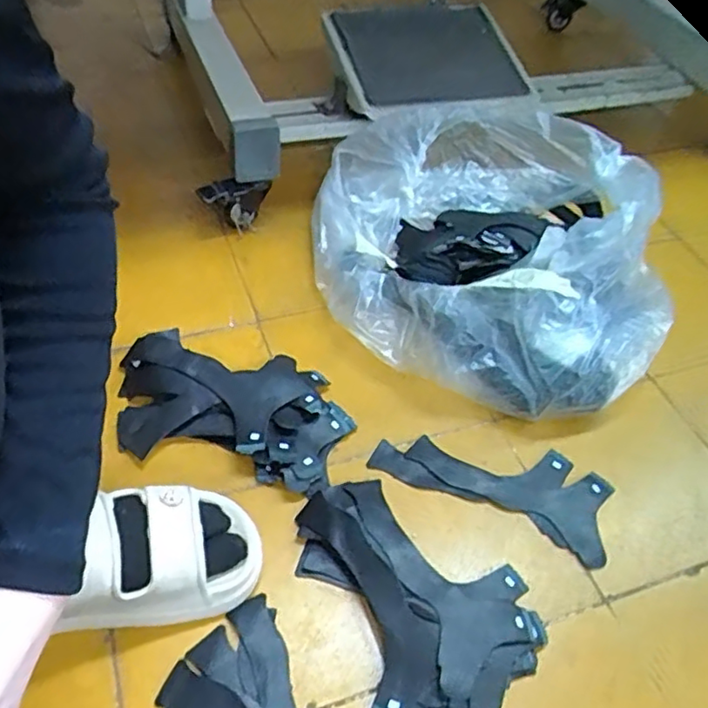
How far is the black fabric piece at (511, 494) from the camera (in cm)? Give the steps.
Opposite edges: (376, 447), (606, 554)
Real span: about 24.6 cm
Span in pixels = sqrt((606 - 376)^2 + (554 - 447)^2) = 254 px
Focal length: about 630 px
Depth = focal length * real span / span in pixels = 630 * 24.6 / 254 = 61.0 cm
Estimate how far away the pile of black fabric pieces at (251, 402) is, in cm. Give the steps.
Opposite edges: (122, 381), (355, 430)
Real span: about 23.4 cm
Span in pixels = sqrt((355 - 122)^2 + (430 - 381)^2) = 238 px
Depth = focal length * real span / span in pixels = 630 * 23.4 / 238 = 61.9 cm
